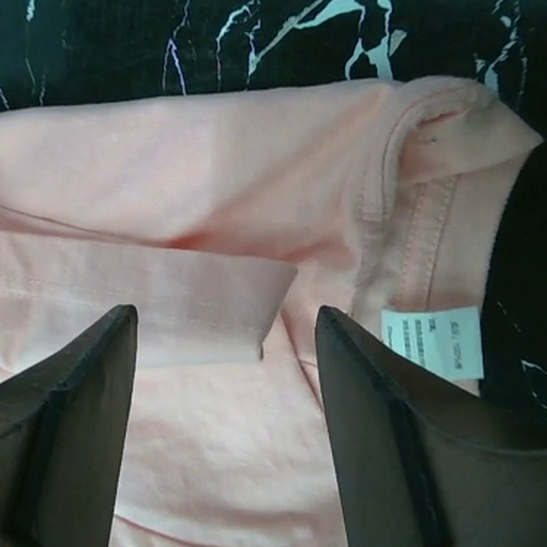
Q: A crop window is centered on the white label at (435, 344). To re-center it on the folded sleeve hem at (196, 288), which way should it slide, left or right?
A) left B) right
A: A)
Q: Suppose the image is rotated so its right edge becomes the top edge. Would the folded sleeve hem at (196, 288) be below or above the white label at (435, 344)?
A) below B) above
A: A)
